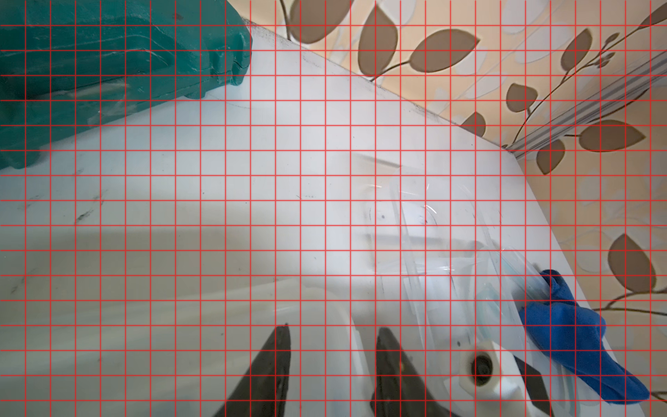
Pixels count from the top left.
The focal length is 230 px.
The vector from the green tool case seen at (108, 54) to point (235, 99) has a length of 9.4 cm.
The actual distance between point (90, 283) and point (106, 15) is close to 15.7 cm.
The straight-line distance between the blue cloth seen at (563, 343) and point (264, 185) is 42.8 cm.
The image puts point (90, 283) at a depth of 13.2 cm.
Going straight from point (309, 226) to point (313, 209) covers 1.9 cm.
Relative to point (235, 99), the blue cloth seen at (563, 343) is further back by 7.4 cm.
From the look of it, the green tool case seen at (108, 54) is 16.2 cm from the camera.
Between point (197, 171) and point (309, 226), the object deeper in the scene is point (309, 226).
